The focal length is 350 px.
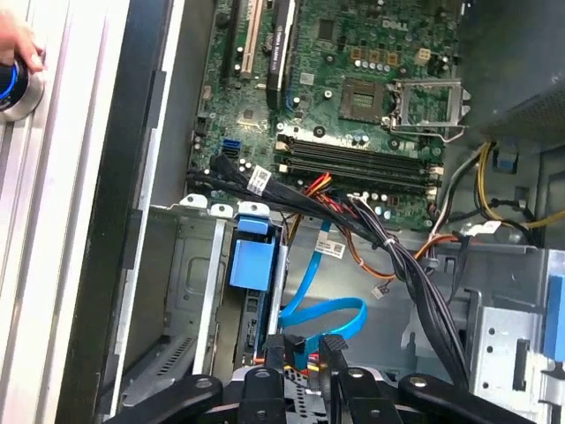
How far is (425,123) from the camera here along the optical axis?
0.335m

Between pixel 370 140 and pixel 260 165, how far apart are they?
111mm

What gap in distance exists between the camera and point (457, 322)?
339 millimetres

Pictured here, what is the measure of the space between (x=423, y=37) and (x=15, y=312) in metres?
0.495

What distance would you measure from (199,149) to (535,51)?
27.8 centimetres

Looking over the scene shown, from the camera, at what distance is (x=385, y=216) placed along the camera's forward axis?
1.102 ft

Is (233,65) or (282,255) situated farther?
(233,65)

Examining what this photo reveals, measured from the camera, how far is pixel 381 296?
0.350 meters

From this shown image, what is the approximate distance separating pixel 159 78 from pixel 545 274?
0.243 metres

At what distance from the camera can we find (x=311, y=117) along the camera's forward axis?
34.6 cm

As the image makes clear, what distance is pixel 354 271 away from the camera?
35.3cm

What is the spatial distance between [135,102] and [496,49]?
11.56 inches

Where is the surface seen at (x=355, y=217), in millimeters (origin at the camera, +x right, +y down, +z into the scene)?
(62, 2, 289)

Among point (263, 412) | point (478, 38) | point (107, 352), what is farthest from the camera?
point (478, 38)

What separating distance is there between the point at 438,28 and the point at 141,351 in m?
0.408

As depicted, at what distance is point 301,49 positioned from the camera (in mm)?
350

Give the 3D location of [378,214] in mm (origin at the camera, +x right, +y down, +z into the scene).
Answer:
(93, -2, 334)

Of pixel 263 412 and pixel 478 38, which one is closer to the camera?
pixel 263 412

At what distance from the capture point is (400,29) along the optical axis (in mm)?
353

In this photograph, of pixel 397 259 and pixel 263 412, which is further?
pixel 397 259

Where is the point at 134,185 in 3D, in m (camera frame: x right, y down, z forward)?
(-0.076, -0.016, 0.181)

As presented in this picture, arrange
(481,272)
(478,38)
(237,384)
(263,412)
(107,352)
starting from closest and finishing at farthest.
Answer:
1. (263,412)
2. (237,384)
3. (107,352)
4. (481,272)
5. (478,38)

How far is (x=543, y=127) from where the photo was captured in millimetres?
287
